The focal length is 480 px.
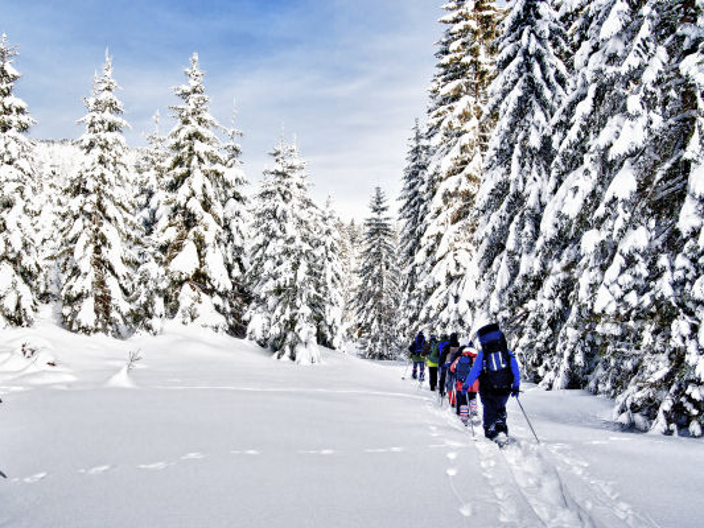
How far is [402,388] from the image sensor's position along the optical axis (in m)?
16.2

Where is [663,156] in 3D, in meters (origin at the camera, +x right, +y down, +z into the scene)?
(6.50, -2.25, 10.51)

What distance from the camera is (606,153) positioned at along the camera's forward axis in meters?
10.8

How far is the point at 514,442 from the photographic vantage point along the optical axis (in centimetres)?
806

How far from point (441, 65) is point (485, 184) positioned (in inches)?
262

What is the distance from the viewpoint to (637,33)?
1034 centimetres

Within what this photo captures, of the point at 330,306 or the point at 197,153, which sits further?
the point at 330,306

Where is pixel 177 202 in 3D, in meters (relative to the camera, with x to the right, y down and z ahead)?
(-8.92, -3.13, 24.18)

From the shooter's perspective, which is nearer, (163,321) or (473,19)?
(473,19)

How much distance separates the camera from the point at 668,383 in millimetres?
9135

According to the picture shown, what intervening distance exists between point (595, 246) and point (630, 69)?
11.8 ft

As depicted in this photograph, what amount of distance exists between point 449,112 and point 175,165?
14.6m

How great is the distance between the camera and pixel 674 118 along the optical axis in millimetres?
9507

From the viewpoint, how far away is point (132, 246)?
27891 millimetres

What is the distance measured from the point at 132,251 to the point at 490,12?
2165 cm

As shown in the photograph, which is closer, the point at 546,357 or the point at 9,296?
the point at 546,357

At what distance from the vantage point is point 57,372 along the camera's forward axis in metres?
14.5

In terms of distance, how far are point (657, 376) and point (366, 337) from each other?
31.3 meters

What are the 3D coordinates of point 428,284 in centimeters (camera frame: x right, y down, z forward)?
(319, 87, 2058)

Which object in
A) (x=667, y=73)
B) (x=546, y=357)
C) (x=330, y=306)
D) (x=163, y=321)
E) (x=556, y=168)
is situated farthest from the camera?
(x=330, y=306)

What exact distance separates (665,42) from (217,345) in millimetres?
20522

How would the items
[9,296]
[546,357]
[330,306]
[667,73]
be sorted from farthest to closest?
1. [330,306]
2. [9,296]
3. [546,357]
4. [667,73]

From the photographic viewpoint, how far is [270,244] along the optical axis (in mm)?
27259
